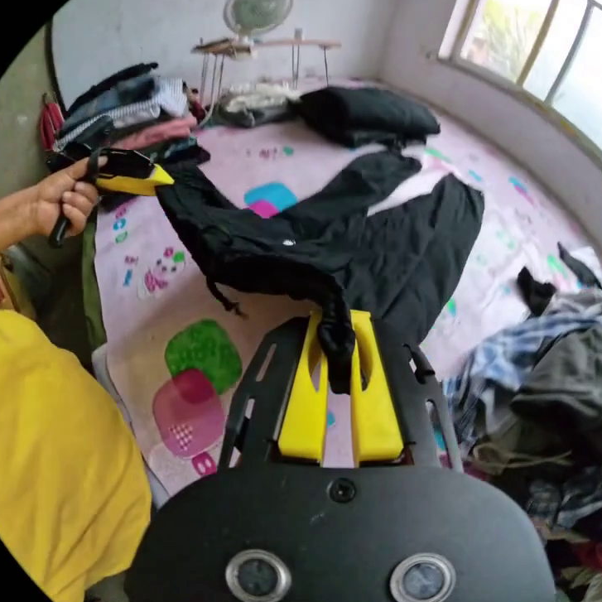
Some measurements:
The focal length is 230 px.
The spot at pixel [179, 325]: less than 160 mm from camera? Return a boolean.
false
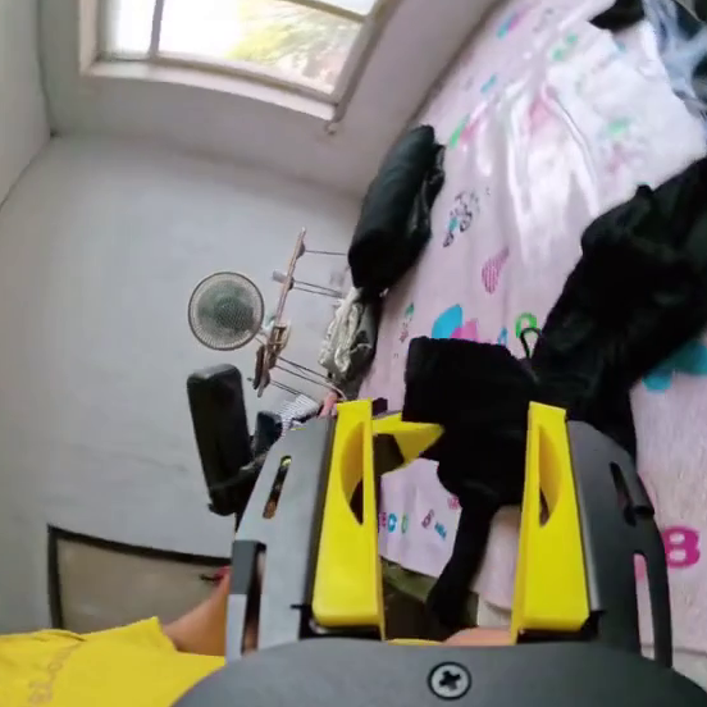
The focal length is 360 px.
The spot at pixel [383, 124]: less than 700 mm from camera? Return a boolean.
false
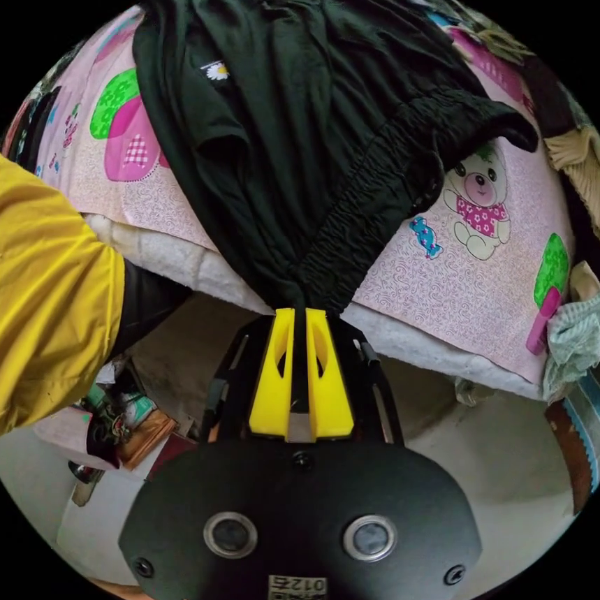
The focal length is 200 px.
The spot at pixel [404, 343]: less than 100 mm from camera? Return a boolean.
false
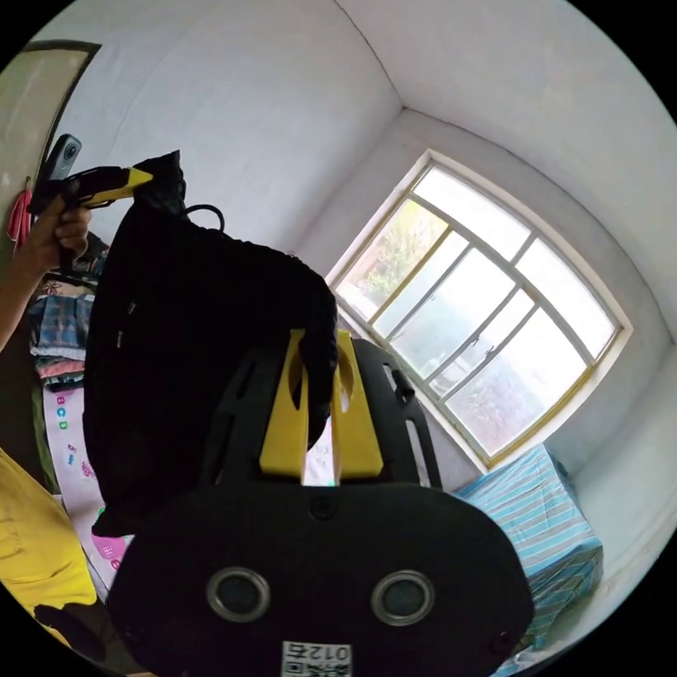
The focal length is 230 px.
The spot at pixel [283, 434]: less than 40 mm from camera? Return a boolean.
false
